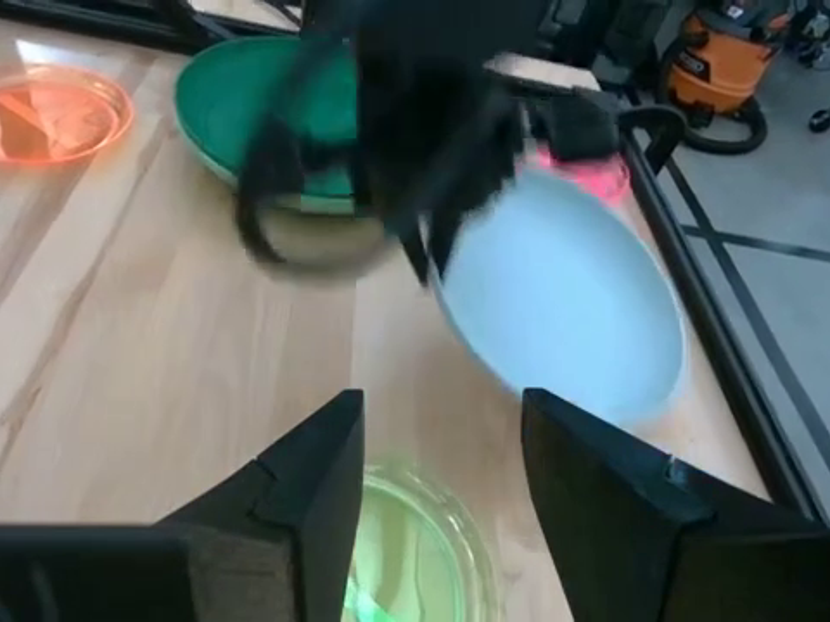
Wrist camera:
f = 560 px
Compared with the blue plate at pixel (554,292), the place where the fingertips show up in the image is lower.
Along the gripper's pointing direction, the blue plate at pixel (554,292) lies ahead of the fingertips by 27 centimeters.
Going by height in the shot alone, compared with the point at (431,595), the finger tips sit higher.
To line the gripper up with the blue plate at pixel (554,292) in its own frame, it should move 10 centimeters right and 7 centimeters down.
